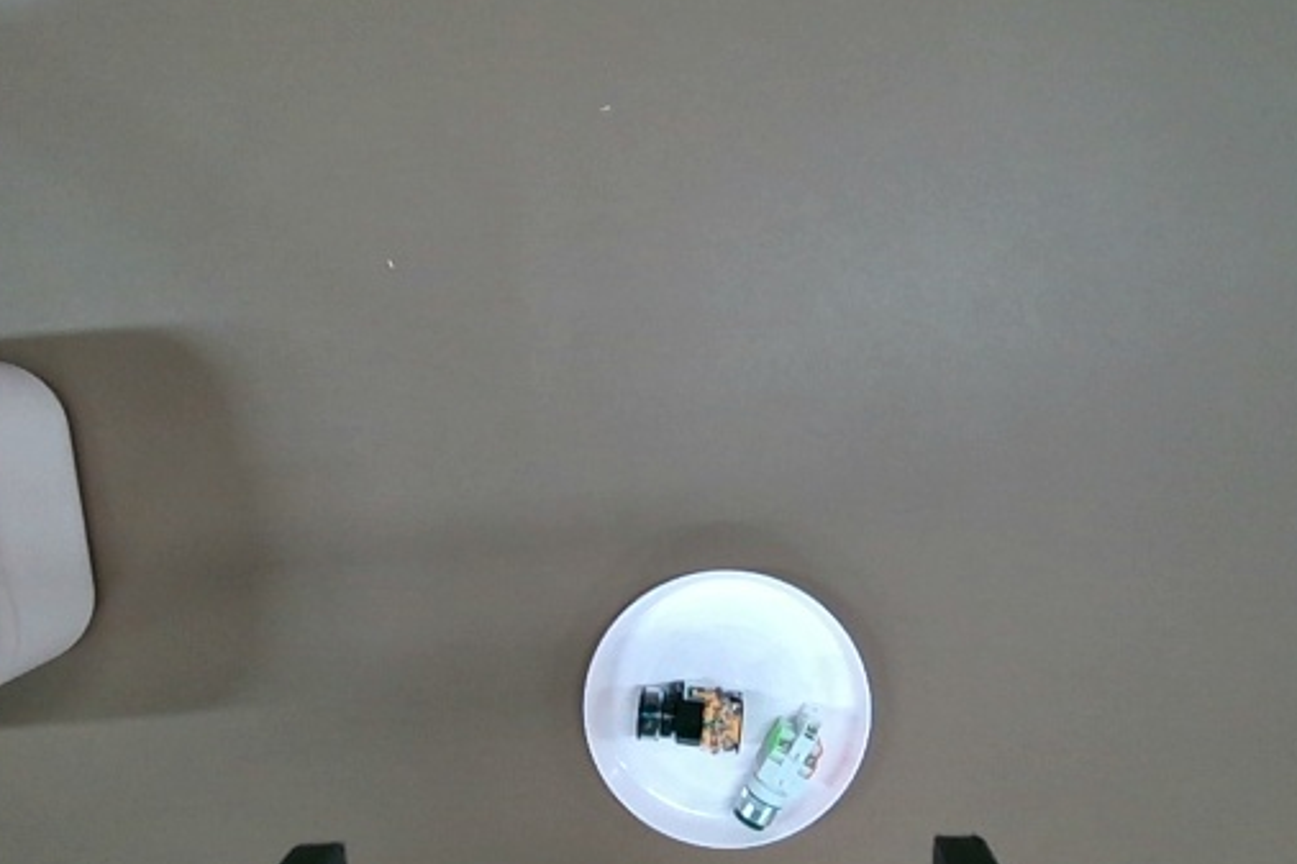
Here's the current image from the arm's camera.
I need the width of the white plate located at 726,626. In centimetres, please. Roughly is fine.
18 cm.

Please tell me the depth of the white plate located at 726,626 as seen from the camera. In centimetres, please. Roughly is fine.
65 cm.

